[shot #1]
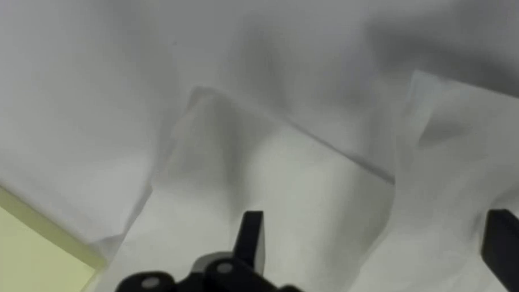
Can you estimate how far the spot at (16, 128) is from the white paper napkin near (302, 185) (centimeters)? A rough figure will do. 13
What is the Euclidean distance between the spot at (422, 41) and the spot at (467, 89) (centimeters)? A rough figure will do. 3
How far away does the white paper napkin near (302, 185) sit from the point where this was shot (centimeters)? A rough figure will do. 18
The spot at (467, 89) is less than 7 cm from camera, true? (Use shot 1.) no
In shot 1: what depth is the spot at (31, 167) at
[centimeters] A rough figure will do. 20
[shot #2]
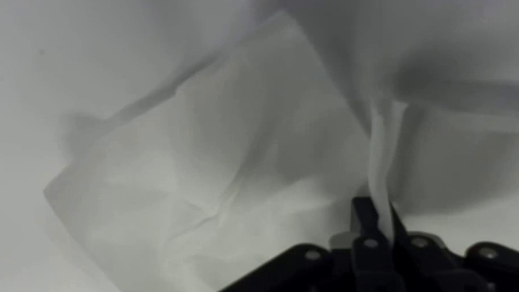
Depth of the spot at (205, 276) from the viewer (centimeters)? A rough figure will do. 19
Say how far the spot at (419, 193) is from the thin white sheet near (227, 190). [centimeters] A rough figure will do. 8
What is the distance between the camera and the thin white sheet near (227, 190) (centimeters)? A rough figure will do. 18
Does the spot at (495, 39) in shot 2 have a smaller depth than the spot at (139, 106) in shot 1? yes
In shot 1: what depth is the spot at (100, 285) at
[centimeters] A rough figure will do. 21
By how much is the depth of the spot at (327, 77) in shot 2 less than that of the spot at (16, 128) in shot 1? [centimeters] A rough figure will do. 4
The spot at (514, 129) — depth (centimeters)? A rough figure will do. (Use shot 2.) 15
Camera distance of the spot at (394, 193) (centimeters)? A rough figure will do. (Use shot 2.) 16
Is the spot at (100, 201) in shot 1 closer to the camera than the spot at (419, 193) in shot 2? no
